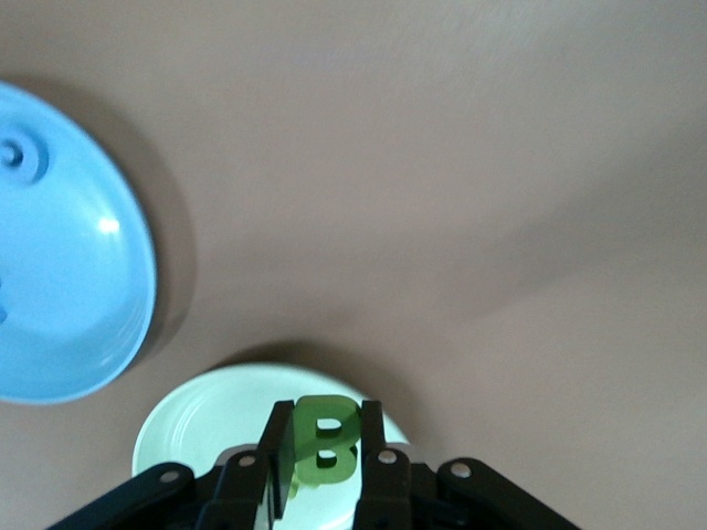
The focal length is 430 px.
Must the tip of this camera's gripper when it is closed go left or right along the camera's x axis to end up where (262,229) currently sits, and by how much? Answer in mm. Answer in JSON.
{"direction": "left", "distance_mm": 46}

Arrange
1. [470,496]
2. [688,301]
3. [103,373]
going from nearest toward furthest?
[470,496]
[688,301]
[103,373]

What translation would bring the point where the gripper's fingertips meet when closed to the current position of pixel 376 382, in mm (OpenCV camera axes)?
(24, 16, 117)

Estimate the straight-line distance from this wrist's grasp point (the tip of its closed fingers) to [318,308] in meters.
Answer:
0.112

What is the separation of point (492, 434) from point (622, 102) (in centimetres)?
21.3

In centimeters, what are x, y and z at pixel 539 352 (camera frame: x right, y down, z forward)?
(11.4, 5.4, 26.5)

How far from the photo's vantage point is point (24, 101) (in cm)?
24.0

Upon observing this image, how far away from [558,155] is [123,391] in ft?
1.056

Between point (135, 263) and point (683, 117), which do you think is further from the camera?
point (135, 263)

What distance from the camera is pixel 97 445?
318 millimetres

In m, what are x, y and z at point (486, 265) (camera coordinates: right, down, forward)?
(0.077, -0.001, 0.253)

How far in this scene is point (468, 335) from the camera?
0.265 metres

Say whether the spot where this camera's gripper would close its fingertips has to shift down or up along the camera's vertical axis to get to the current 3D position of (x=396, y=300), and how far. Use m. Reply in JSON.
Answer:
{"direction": "up", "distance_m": 0.039}

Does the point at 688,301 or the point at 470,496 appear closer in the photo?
the point at 470,496

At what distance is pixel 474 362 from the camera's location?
27.0cm

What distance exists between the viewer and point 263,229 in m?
0.259

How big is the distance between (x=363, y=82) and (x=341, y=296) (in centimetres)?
12.4

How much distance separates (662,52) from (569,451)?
24.1 centimetres

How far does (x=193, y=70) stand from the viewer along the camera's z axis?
23.7 centimetres

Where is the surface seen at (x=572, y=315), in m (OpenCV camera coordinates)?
(0.130, 0.029, 0.256)

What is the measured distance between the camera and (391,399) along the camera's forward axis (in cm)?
28.3

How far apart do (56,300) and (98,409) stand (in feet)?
0.284

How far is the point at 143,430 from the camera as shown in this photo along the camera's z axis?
27.3 centimetres

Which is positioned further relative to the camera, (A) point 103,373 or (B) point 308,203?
(A) point 103,373

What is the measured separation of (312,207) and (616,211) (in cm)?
17.2

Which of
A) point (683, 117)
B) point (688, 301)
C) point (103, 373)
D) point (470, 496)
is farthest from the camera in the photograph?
point (103, 373)

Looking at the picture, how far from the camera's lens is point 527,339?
0.862 feet
